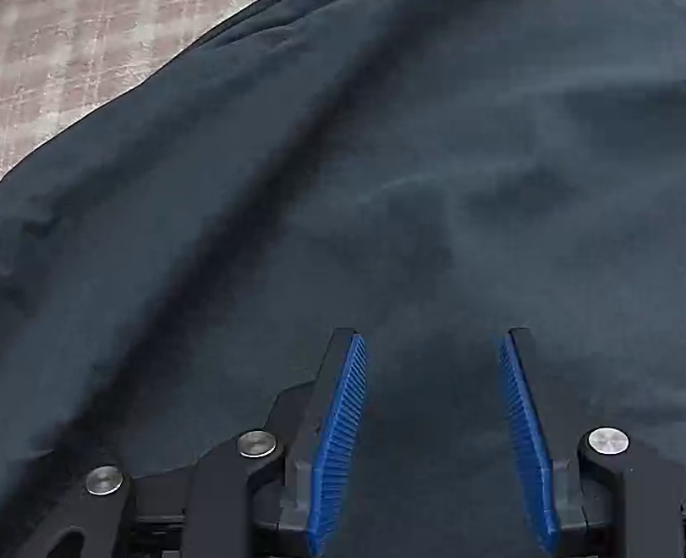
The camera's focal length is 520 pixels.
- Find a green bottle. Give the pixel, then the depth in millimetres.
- Not in the image
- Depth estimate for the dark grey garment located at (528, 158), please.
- 175 mm
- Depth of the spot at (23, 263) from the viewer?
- 165 mm
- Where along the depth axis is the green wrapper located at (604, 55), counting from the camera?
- No green wrapper in view
